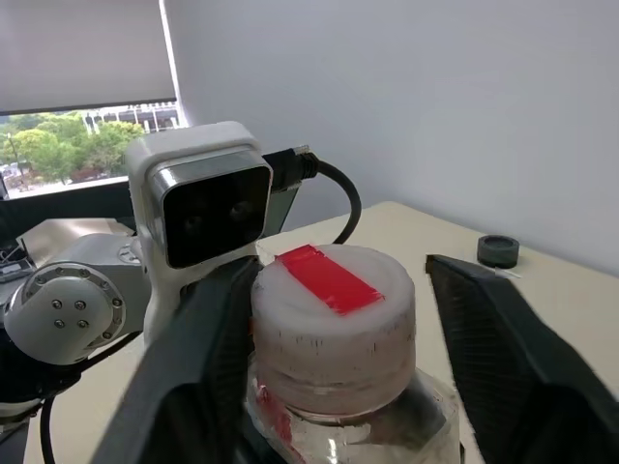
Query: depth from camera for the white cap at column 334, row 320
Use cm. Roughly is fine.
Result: 8 centimetres or so.
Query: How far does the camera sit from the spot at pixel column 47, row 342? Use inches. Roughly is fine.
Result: Its depth is about 8 inches.
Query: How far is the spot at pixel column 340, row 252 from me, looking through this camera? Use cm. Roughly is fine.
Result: Somewhere near 10 centimetres.
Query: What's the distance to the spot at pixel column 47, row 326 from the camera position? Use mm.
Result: I'd estimate 199 millimetres.
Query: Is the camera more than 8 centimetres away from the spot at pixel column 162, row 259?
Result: yes
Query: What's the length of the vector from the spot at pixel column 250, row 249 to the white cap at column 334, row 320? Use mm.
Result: Around 81 millimetres.
